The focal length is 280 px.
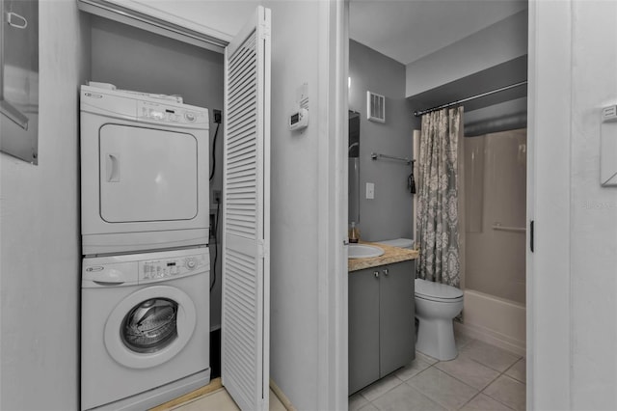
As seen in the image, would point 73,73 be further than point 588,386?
Yes

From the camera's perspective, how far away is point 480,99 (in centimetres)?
271

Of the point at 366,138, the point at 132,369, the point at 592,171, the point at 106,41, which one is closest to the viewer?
the point at 592,171

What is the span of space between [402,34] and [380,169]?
1.12 metres

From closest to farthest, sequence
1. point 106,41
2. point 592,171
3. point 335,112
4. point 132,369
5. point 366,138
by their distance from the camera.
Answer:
point 592,171 < point 335,112 < point 132,369 < point 106,41 < point 366,138

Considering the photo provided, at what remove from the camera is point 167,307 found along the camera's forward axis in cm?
167

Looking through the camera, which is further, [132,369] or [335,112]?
[132,369]

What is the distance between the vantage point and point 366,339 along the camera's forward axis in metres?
1.65

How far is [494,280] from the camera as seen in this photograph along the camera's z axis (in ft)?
9.06

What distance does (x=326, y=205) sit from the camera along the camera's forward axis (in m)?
1.27

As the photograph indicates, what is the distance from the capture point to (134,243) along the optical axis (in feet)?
4.99

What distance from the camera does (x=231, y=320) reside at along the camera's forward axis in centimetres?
162

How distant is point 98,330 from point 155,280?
0.33 metres

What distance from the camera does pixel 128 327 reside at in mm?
1558

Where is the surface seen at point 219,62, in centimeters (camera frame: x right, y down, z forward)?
(-76, -122, 238)

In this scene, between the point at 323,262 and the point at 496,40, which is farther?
the point at 496,40

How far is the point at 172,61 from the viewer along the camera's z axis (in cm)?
217

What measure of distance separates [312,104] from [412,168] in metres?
1.89

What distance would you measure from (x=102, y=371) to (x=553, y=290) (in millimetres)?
1917

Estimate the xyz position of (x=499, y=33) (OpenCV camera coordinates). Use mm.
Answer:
(1441, -1296, 2102)

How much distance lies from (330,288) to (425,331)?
133 centimetres

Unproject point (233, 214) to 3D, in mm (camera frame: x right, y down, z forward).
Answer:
(-430, 53, 1606)

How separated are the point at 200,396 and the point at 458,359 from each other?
71.6 inches
